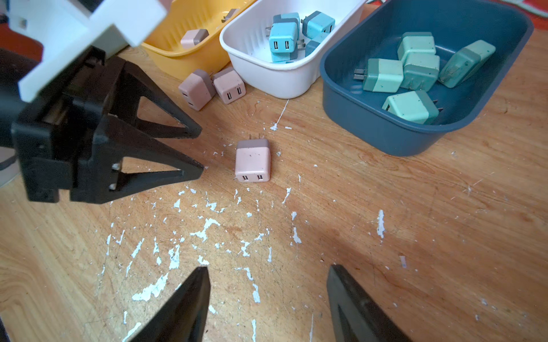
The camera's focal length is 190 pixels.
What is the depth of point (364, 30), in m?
0.270
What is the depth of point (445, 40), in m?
0.298
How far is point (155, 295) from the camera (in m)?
0.196
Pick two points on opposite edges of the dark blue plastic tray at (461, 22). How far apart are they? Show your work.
Physical size: about 17.3 cm
Edges: (361, 22), (484, 105)
Apparent size = sqrt((484 - 361)^2 + (105 - 22)^2) = 148 px
